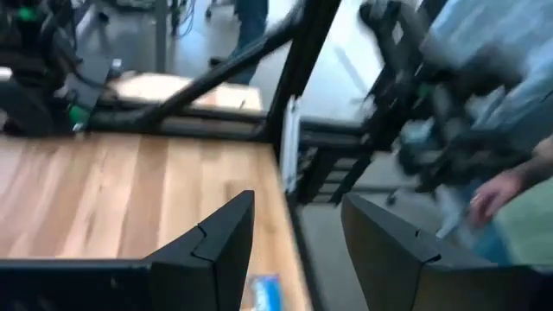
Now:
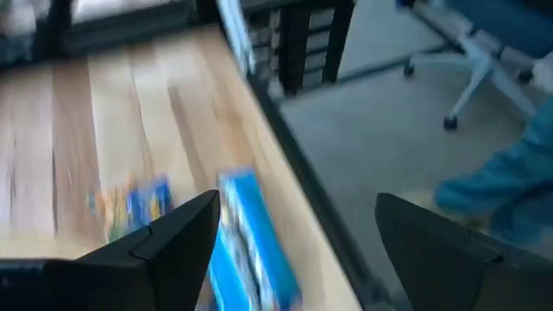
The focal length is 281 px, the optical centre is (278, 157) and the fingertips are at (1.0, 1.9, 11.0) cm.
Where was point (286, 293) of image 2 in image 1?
out of view
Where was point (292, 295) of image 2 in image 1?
out of view
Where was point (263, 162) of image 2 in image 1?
[286, 273]
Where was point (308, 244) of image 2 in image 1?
out of view
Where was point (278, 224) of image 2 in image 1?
out of view
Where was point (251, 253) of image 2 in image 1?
out of view
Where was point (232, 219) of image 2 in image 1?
out of view
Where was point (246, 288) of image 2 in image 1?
out of view
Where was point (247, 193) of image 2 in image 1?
[271, 295]
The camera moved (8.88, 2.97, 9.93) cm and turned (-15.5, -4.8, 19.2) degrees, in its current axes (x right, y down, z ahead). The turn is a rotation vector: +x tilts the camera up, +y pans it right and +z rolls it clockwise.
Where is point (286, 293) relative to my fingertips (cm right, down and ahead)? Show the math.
In image 1: out of view, so can't triangulate
Depth ≈ 21.3 cm
Right of the camera = (x − centre x) × depth / focal length = (286 − 278) × 21.3 / 281 = 0.6 cm
Down from the camera = (y − centre y) × depth / focal length = (293 − 157) × 21.3 / 281 = 10.3 cm
Offset = (right, down, depth) − fingertips = (0.6, 10.3, 21.3) − (1.0, 1.9, 11.0) = (-0.4, 8.4, 10.3) cm
Between the fingers? no
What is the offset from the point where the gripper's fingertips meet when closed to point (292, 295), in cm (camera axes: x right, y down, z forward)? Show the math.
In image 1: out of view, so can't triangulate
Depth ≈ 21.5 cm
Right of the camera = (x − centre x) × depth / focal length = (292 − 278) × 21.5 / 281 = 1.1 cm
Down from the camera = (y − centre y) × depth / focal length = (295 − 157) × 21.5 / 281 = 10.6 cm
Offset = (right, down, depth) − fingertips = (1.1, 10.6, 21.5) − (1.0, 1.9, 11.0) = (0.1, 8.7, 10.5) cm
Between the fingers? no
